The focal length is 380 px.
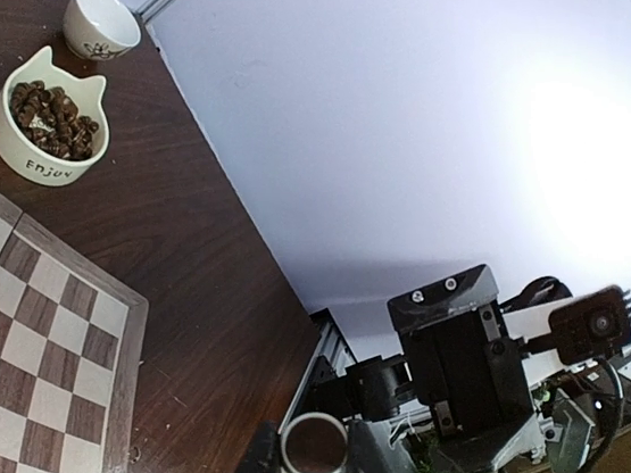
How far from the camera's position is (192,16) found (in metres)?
0.643

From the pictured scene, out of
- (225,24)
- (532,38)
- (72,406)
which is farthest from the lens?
(225,24)

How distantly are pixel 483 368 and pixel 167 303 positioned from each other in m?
0.314

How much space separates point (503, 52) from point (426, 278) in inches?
16.79

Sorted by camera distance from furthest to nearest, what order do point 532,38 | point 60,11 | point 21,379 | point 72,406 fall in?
point 532,38
point 60,11
point 72,406
point 21,379

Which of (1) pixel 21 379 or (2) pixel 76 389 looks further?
(2) pixel 76 389

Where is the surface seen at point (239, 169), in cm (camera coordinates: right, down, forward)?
(-14.4, -12.6, 70.7)

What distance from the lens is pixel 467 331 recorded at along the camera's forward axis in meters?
0.216

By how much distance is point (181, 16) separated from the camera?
64.7 centimetres

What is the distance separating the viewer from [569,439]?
0.634 metres

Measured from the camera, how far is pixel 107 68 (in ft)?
1.485

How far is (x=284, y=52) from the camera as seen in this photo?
629 mm

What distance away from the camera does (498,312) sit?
214 millimetres

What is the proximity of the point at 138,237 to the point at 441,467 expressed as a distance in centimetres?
36.1

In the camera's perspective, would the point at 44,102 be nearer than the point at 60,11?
Yes

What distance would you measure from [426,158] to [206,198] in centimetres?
36.8

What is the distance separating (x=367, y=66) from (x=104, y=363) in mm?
580

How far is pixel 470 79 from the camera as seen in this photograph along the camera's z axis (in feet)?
1.877

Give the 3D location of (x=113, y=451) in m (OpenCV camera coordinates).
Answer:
(-0.147, 0.157, 0.221)

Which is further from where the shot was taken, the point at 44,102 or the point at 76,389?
the point at 44,102

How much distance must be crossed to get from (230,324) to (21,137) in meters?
0.323

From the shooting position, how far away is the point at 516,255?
63.2cm

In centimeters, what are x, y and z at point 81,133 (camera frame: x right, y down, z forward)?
(-24.2, -10.7, 33.6)
